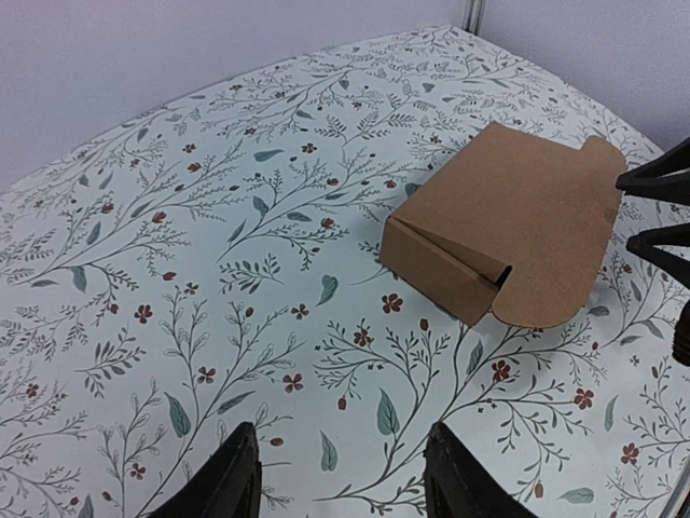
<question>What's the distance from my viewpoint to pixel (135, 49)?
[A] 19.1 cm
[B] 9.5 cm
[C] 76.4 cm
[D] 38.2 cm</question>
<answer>D</answer>
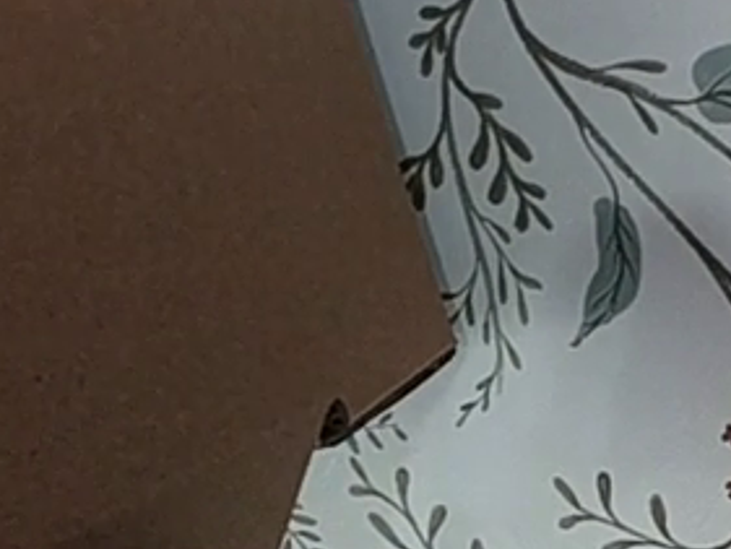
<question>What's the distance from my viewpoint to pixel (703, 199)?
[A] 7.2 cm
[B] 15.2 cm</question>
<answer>B</answer>
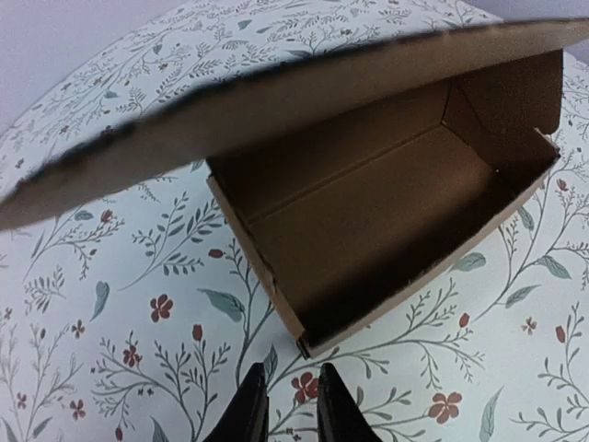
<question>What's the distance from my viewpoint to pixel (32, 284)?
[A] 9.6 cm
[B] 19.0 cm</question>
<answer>B</answer>
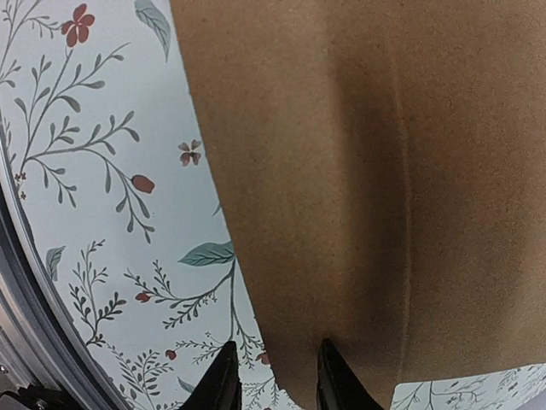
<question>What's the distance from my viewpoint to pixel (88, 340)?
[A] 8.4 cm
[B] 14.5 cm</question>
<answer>B</answer>
